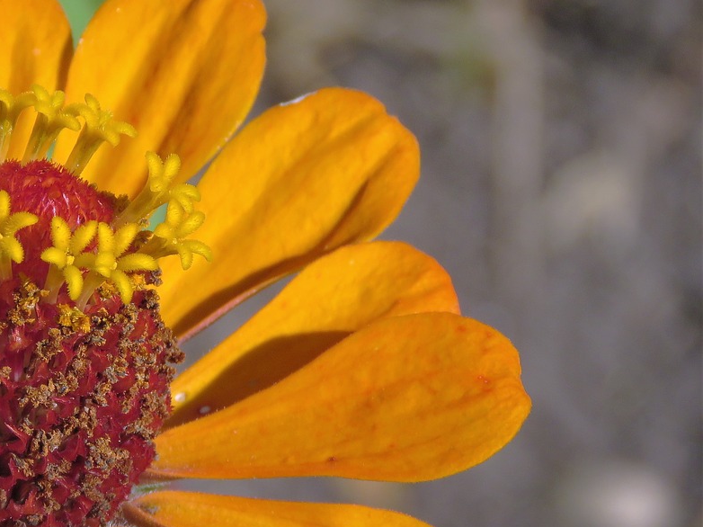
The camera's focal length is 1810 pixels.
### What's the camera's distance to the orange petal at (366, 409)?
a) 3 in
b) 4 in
b

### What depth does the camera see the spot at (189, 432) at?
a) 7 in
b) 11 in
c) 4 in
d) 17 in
c

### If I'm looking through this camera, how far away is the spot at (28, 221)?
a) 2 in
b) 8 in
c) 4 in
c

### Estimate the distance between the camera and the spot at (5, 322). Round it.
4 in

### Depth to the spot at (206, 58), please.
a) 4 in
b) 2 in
a

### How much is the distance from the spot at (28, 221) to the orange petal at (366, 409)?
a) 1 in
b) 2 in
a

